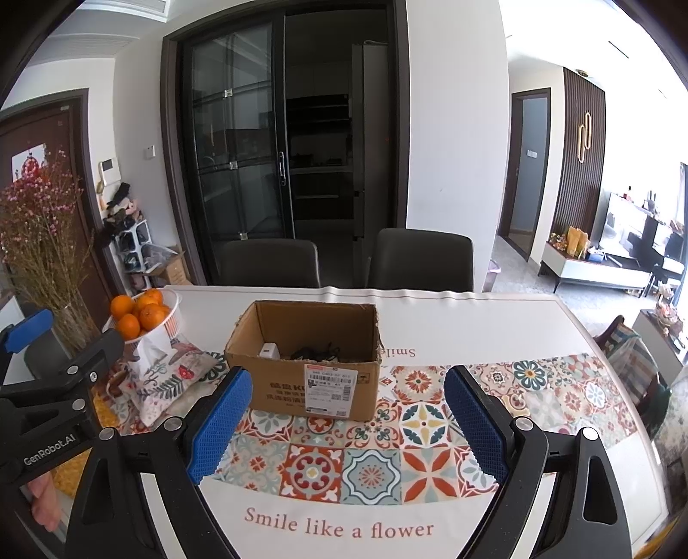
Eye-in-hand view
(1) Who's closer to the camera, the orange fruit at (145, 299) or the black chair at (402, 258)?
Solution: Of the orange fruit at (145, 299) and the black chair at (402, 258), the one in front from the camera's view is the orange fruit.
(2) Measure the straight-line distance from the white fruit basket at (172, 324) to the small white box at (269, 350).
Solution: The segment joining the white fruit basket at (172, 324) and the small white box at (269, 350) has a length of 0.32 meters.
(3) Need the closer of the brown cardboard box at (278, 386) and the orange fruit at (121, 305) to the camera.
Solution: Of the brown cardboard box at (278, 386) and the orange fruit at (121, 305), the camera is closer to the brown cardboard box.
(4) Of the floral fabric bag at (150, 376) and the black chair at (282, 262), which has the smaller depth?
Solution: The floral fabric bag at (150, 376) and the black chair at (282, 262) differ in depth, and the closer of them is the floral fabric bag.
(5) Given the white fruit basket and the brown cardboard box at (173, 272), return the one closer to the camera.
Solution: Comparing the white fruit basket and the brown cardboard box at (173, 272), the smaller distance from the camera belongs to the white fruit basket.
